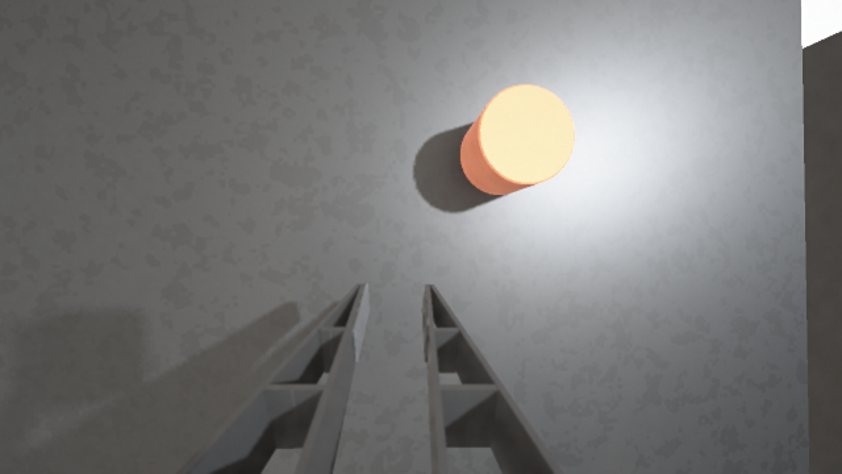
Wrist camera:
Does the direction the gripper faces take it within 2 inches of the point at (438,187)? Answer yes or no.

Yes

wrist cam: the cylinder above or below the jaws' center line, how far
Reply in plain English.

You need 2.2 inches up.

Forward gap along the gripper's axis between gripper tips and the cylinder? Reply in plain English.

Still 1.8 inches.

Measure how far the point at (530,399) is from the gripper's fingertips. Reply in plain English.

The point at (530,399) is 5.0 inches away.

What lateral correction lines the TCP up with the cylinder? Reply in plain English.

2.2 inches to the right to line up with the cylinder.

What lateral correction lines the TCP up with the point at (659,171)? Reply in plain English.

Best guess: 6.3 inches to the right.

Tool tip moves 6 inches along its heading. Still short of the point at (659,171) afterwards? Answer yes or no.

No

